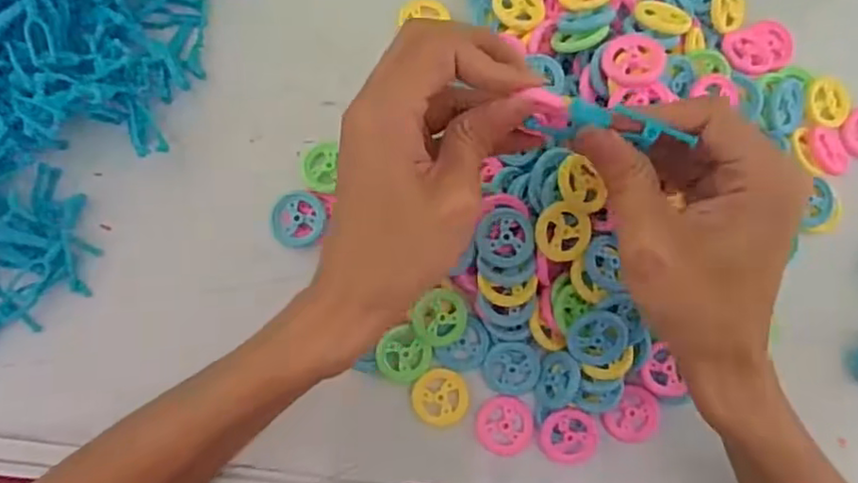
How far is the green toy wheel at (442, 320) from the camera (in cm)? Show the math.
Opposite edges: (438, 287), (438, 347)
True size ≈ 3.1 cm
Size in pixels = 347 − 287 = 60 px
Focal length ≈ 640 px
Distance = focal length × true size / size in pixels = 640 × 3.1 / 60 = 33.1 cm
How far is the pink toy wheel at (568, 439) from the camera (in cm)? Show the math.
Opposite edges: (538, 435), (598, 435)
True size ≈ 3.1 cm
Size in pixels = 598 − 538 = 60 px
Distance = focal length × true size / size in pixels = 640 × 3.1 / 60 = 33.1 cm
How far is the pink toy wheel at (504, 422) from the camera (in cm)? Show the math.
Opposite edges: (504, 395), (504, 456)
True size ≈ 3.2 cm
Size in pixels = 456 − 395 = 61 px
Distance = focal length × true size / size in pixels = 640 × 3.2 / 61 = 33.6 cm
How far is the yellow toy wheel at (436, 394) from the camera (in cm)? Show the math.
Opposite edges: (410, 397), (469, 397)
True size ≈ 3.1 cm
Size in pixels = 469 − 410 = 59 px
Distance = focal length × true size / size in pixels = 640 × 3.1 / 59 = 33.6 cm
